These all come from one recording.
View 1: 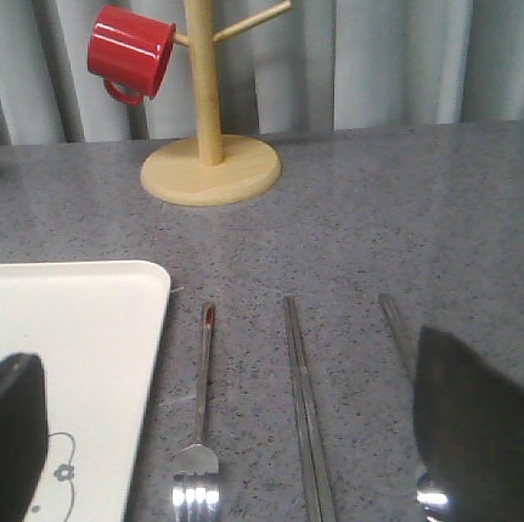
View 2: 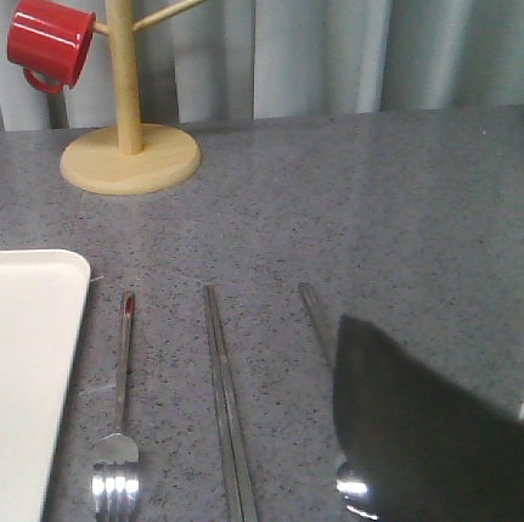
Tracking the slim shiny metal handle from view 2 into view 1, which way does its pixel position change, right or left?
right

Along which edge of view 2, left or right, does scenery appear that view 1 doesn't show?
right

